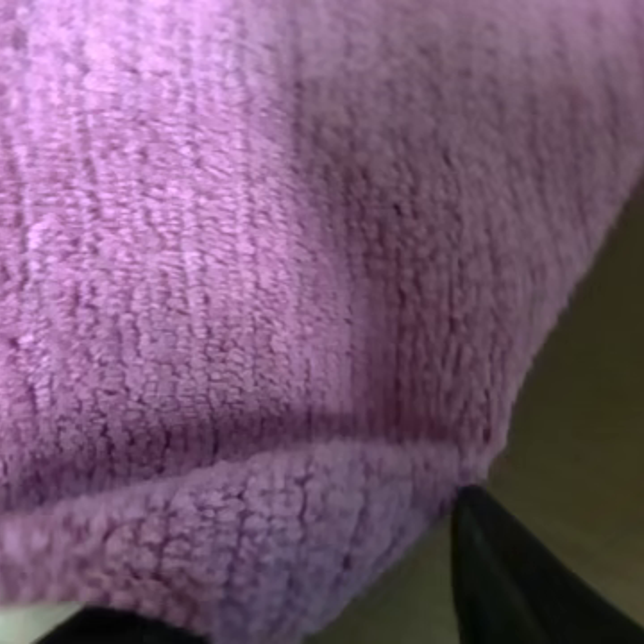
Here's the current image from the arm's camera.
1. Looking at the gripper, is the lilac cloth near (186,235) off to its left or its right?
Left.
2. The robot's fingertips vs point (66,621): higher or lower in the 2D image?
Higher.
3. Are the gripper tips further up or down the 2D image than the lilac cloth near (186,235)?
Down.
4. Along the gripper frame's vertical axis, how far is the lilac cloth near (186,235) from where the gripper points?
4.3 cm up.
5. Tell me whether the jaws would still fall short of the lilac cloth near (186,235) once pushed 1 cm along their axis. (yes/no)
Yes.
